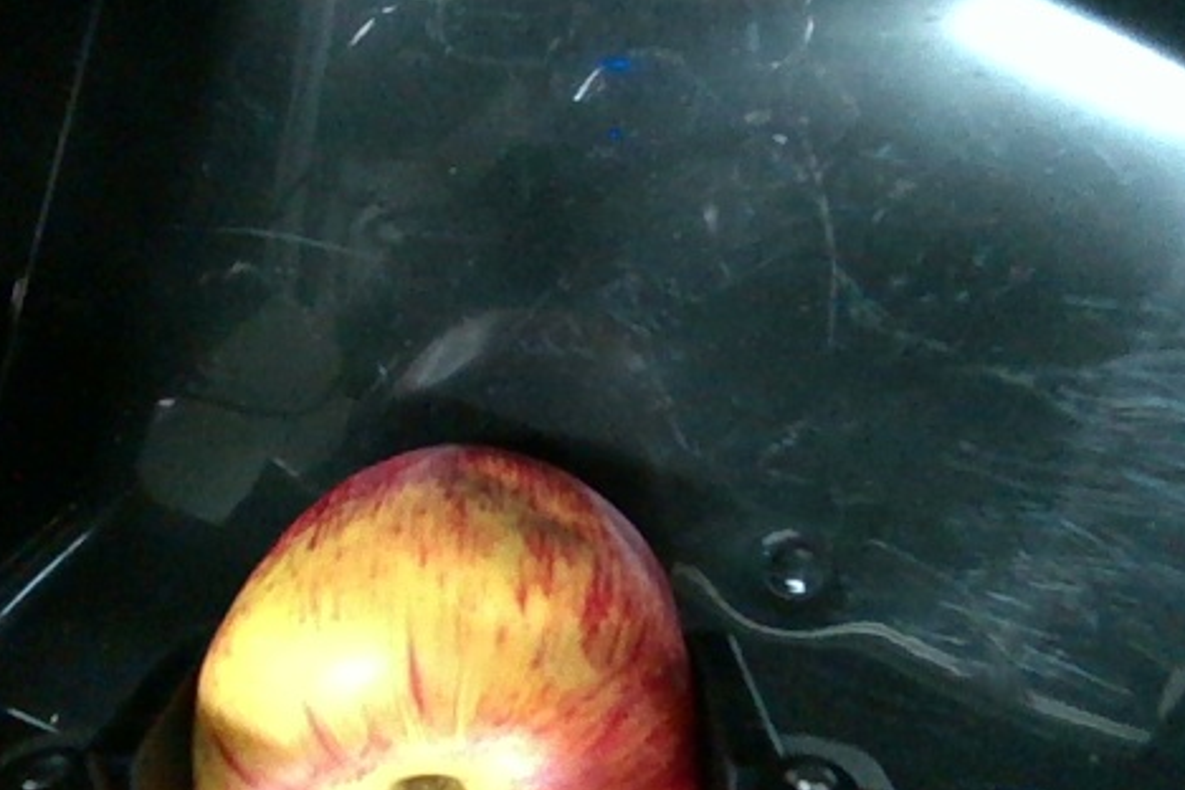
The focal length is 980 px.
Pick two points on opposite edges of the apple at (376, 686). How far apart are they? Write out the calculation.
Real size ≈ 6.4 cm
Edge pixels: (198, 686), (689, 686)
Apparent size = 689 - 198 = 491 px
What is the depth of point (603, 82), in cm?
15.5
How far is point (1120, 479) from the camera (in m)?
0.16
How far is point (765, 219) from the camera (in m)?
0.16
